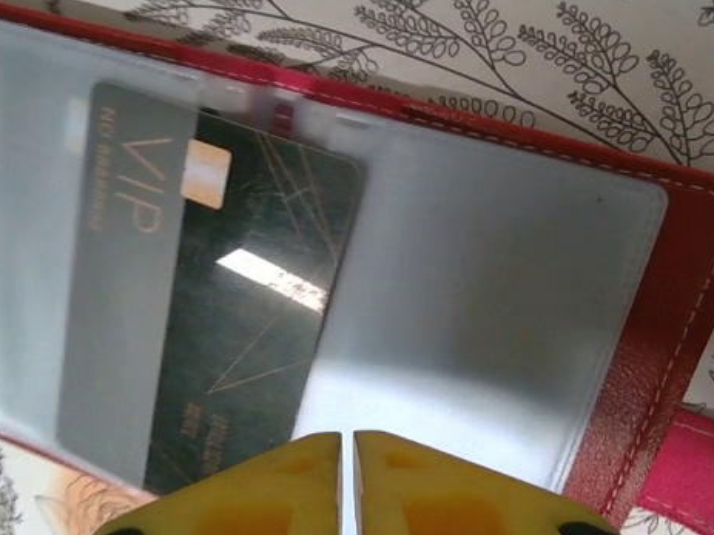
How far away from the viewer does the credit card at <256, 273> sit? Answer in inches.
Around 4 inches.
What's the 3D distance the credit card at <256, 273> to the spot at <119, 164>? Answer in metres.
I get 0.03 metres.
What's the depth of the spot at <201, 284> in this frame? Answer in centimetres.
11 centimetres or so.
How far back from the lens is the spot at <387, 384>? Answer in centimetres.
Estimated at 12 centimetres.
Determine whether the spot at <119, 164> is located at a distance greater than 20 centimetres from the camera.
no
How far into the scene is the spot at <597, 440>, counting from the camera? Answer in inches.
4 inches, roughly.
